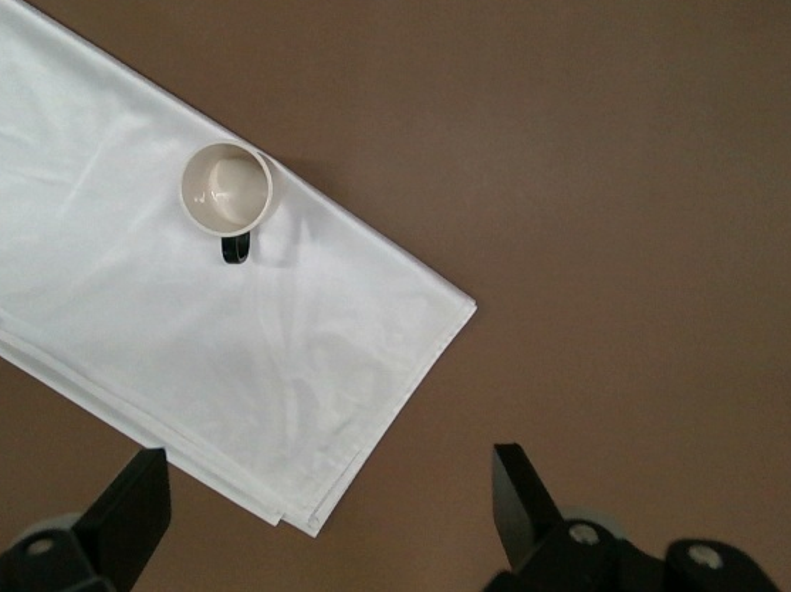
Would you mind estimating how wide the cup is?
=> 3.8 in
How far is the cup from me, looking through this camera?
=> 24.4 in
